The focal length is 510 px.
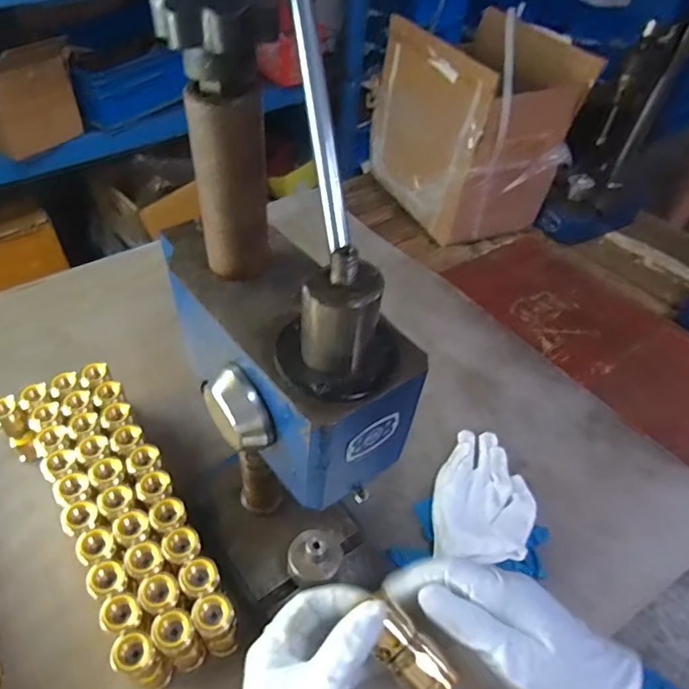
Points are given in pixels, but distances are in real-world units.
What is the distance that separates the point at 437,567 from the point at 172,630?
21.3cm

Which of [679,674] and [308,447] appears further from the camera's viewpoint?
[679,674]

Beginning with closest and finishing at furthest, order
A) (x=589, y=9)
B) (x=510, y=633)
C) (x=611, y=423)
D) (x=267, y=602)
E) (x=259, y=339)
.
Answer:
1. (x=259, y=339)
2. (x=510, y=633)
3. (x=267, y=602)
4. (x=611, y=423)
5. (x=589, y=9)

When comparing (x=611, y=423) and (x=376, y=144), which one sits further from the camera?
(x=376, y=144)

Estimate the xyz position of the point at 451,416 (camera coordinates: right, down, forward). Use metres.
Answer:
(0.122, 0.089, 0.603)

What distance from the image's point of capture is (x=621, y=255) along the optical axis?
887 mm

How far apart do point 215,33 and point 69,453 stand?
0.396m

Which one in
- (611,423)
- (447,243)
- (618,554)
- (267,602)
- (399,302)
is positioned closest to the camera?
(267,602)

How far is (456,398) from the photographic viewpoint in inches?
24.16

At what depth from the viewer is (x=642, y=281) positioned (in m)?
0.836

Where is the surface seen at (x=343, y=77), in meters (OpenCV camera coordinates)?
(-0.016, -0.681, 1.451)

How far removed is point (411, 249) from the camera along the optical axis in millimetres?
865

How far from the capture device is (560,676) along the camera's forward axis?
0.259m

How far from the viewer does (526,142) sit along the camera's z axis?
32.17 inches

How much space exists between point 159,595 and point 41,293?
0.534m

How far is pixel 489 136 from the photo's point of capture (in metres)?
0.765

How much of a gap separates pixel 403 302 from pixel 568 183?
1.328 ft

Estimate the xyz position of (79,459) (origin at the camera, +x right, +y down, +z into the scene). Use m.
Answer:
(-0.252, 0.109, 0.443)

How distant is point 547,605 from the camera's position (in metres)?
0.289

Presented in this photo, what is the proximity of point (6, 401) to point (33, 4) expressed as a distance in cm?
82.9

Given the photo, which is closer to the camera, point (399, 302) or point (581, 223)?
point (399, 302)

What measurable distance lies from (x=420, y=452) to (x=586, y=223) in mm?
553

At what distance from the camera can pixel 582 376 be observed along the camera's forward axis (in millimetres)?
677
